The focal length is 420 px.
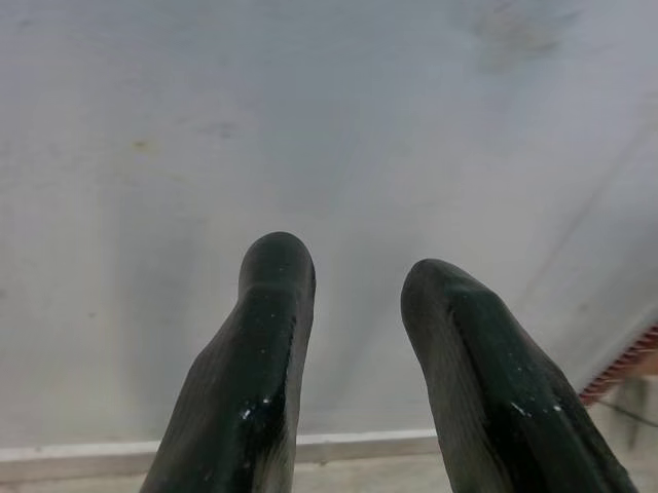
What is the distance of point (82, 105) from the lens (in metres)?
0.352

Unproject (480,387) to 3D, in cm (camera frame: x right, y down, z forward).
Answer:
(2.2, 2.1, 6.0)

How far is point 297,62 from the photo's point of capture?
0.368 m

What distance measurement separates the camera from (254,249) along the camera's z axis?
97 millimetres

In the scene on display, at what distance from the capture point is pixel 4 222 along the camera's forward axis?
396mm

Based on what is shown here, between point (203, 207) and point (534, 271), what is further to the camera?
point (534, 271)

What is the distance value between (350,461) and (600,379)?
55.2cm

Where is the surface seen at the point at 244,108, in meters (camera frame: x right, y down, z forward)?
(-0.080, -0.124, 0.381)

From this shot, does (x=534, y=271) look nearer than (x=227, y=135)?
No

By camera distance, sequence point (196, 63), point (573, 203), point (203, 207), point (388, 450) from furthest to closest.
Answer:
point (388, 450) > point (573, 203) > point (203, 207) > point (196, 63)

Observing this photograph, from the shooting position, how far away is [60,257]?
1.408ft

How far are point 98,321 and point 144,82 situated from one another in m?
0.293

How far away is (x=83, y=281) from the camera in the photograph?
45.2 centimetres

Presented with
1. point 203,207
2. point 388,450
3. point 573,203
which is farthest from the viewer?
point 388,450

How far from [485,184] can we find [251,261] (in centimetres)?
45.1

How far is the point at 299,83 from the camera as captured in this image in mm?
378

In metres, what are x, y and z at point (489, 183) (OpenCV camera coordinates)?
(0.186, -0.071, 0.488)

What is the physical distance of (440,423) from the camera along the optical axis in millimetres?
79

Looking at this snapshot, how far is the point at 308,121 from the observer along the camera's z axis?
1.313ft

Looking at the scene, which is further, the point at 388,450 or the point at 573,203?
the point at 388,450

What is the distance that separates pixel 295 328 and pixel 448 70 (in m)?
0.399

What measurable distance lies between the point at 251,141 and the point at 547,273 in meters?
0.477
